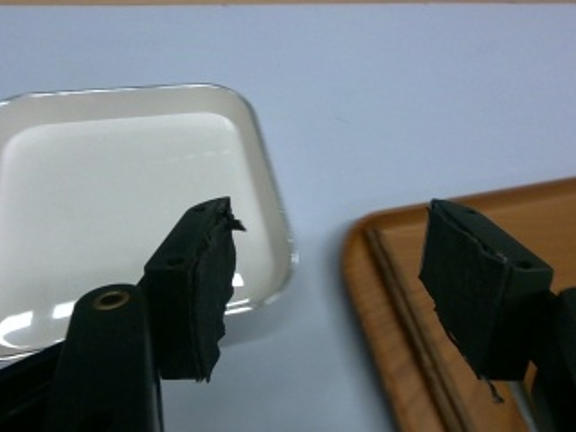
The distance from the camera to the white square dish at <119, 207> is 21.1 cm.
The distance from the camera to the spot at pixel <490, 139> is 28.5 cm.
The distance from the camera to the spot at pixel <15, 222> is 19.8 cm.
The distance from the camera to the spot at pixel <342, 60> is 31.4 cm.
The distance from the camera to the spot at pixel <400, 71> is 31.6 cm.
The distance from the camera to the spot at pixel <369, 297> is 19.9 cm.
